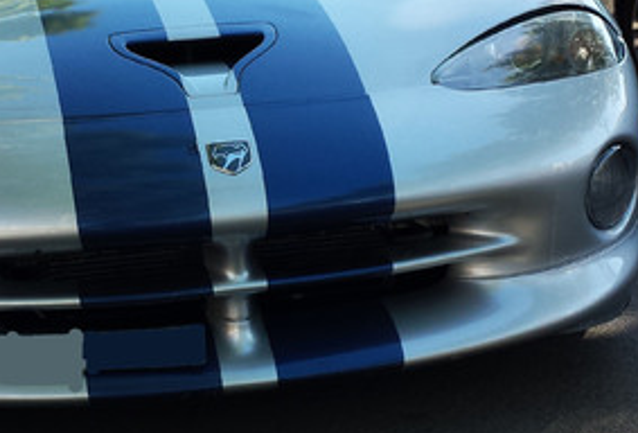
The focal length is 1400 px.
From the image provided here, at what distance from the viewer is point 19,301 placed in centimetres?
273

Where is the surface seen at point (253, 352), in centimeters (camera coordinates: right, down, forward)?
(-13, 27, 277)

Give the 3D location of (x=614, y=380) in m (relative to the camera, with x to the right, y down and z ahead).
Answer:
(0.69, 0.38, 3.42)

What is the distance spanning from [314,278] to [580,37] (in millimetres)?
936

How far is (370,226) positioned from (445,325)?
0.82 ft

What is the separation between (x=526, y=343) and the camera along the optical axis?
3.01m

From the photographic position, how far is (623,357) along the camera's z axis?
11.7ft

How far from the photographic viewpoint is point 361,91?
9.74ft

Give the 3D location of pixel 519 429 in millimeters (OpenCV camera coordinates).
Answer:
(434, 464, 3149)

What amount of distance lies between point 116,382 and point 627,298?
1.20 m

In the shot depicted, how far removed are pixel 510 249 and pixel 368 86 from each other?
0.45m

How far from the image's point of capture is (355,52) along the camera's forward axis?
3.07 meters

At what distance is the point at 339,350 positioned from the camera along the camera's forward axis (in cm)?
280

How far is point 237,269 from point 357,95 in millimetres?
469

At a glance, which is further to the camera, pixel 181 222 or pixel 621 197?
pixel 621 197

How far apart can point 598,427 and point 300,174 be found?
3.00 feet

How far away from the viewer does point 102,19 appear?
10.4ft

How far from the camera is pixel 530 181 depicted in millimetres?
2965

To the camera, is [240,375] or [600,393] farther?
[600,393]

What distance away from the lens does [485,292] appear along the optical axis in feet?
9.76
